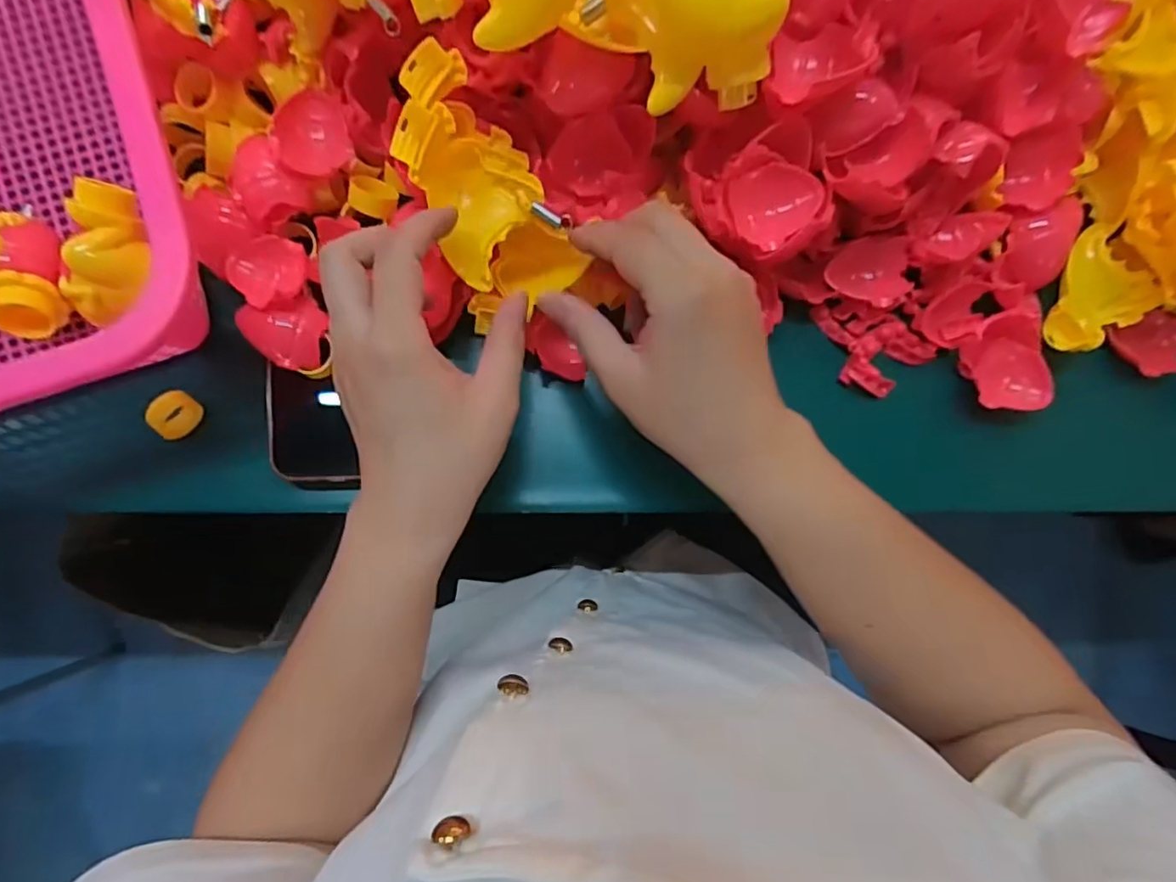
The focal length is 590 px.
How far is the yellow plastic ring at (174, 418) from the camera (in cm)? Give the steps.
Opposite edges: (155, 434), (193, 397)
Physical size ≈ 2.9 cm
Size in pixels = √((193 - 155)² + (434 - 397)²) = 53 px
Depth = focal length × physical size / size in pixels = 590 × 2.9 / 53 = 32.3 cm
